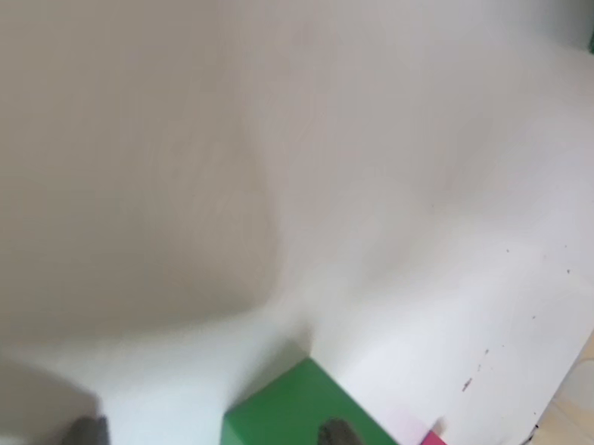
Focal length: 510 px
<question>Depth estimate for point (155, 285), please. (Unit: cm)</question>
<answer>8.8cm, roughly.</answer>
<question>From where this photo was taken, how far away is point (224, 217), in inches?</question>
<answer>About 3.6in from the camera.</answer>
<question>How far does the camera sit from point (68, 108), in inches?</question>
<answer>Its depth is about 2.3in.</answer>
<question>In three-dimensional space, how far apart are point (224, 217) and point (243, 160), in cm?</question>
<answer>1.1cm or so.</answer>
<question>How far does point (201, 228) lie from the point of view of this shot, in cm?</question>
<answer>It's 8.9cm away.</answer>
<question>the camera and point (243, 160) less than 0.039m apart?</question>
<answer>no</answer>
